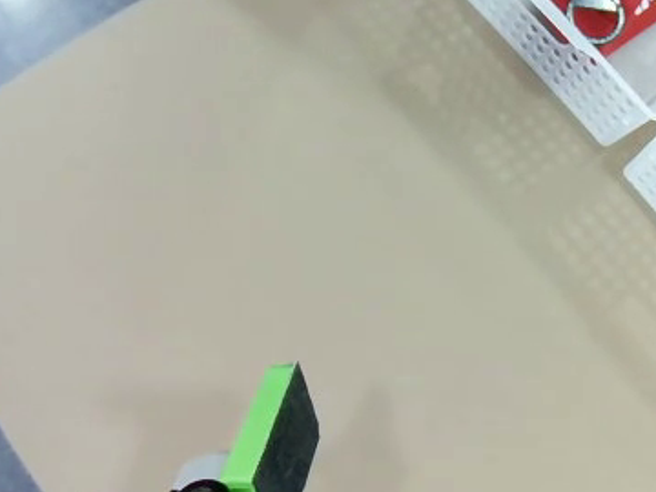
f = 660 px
Tell me the distance from the camera to point (214,378). Give it in cm.

It's 38.4 centimeters away.

what is distance of point (230,188) to the camera
Give it in cm.

41.5 centimeters.

Find the depth of point (250,347). Give it in cm.

Its depth is about 39.1 centimeters.

Point (647,429) closer than 20 centimeters to the lens?

no

Need to know if point (321,68) is further from the camera than point (113,356).

yes

Estimate depth: point (139,234). Give it in cm.

I'd say 40.1 centimeters.

how far away is point (321,68) from point (250,347)
Give it in cm.

Estimated: 19.3 centimeters.

